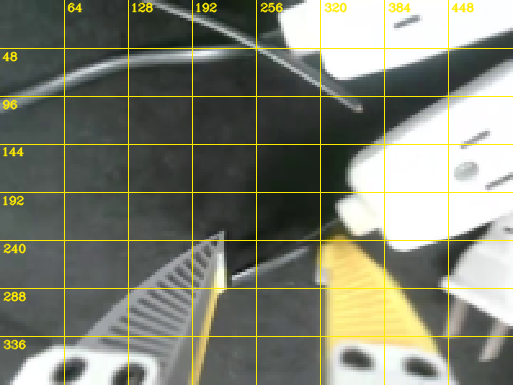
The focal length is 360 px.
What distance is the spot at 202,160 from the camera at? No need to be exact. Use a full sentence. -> The spot at 202,160 appears at a camera distance of 5 inches.
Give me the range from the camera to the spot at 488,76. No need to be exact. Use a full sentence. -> From where the picture was taken, the spot at 488,76 is about 3 inches away.
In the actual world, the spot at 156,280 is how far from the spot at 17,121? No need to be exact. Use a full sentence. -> Taking depth into account, the spot at 156,280 and the spot at 17,121 are 3 inches apart.
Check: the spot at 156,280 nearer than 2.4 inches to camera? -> No
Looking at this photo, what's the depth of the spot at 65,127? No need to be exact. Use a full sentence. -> The picture puts the spot at 65,127 at a depth of 5 inches.
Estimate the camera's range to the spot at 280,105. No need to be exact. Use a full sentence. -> Looking through the camera, the spot at 280,105 is about 4 inches away.
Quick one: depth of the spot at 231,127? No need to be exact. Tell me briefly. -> The depth of the spot at 231,127 is 5 inches.
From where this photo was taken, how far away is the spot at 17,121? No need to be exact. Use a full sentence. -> The estimated depth of the spot at 17,121 from the camera is 5 inches.
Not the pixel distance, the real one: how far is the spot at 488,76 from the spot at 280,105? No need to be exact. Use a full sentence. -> distance from the spot at 488,76 to the spot at 280,105 is roughly 2 inches
